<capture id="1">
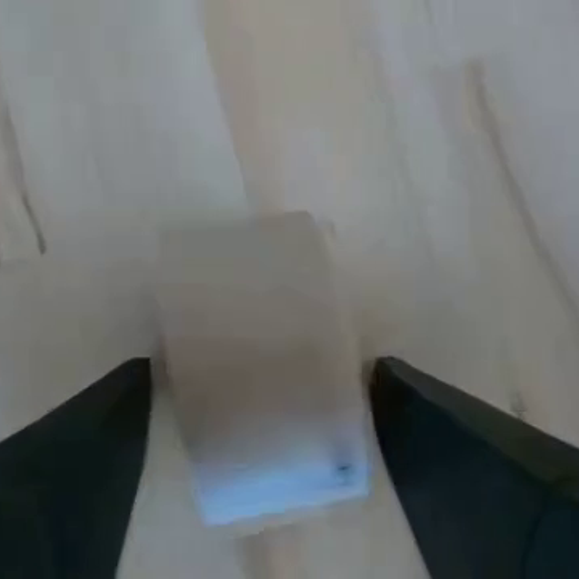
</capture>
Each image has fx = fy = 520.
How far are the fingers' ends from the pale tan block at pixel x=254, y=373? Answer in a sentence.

The straight-line distance between the gripper tips and the pale tan block at pixel x=254, y=373 is 1.4 cm.

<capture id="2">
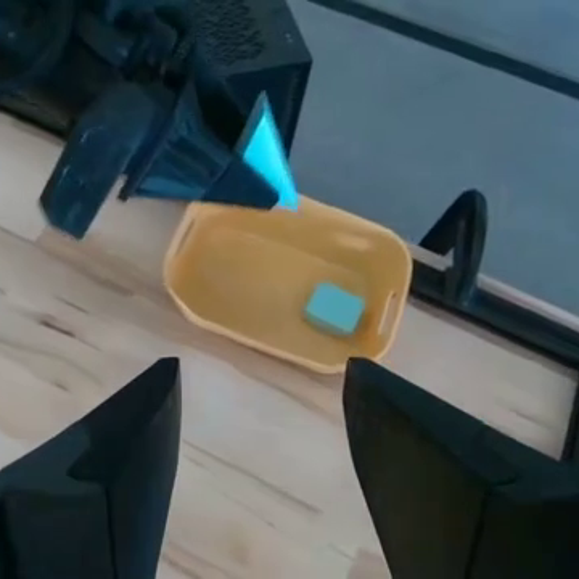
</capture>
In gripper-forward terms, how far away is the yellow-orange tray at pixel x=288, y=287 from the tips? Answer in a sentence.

The forward offset of the yellow-orange tray at pixel x=288, y=287 from the gripper's fingertips along the approach axis is 28.0 cm.

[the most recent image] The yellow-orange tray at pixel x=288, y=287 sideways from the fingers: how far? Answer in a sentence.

The arm's lateral step to align the jaws with the yellow-orange tray at pixel x=288, y=287 is 4.4 cm right.

